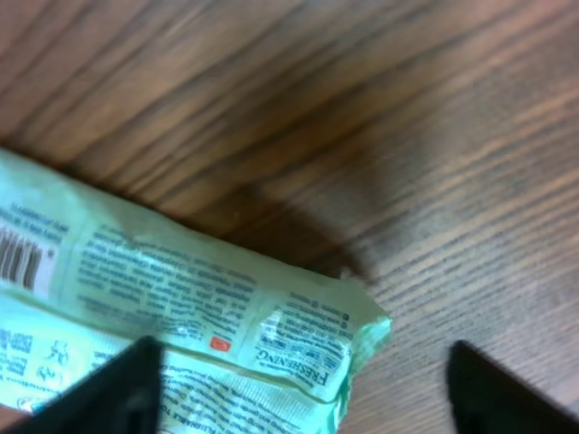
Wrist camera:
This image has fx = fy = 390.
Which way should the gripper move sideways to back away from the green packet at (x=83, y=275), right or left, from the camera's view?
right

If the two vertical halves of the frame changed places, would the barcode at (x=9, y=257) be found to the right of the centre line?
yes

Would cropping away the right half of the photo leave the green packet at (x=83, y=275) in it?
yes

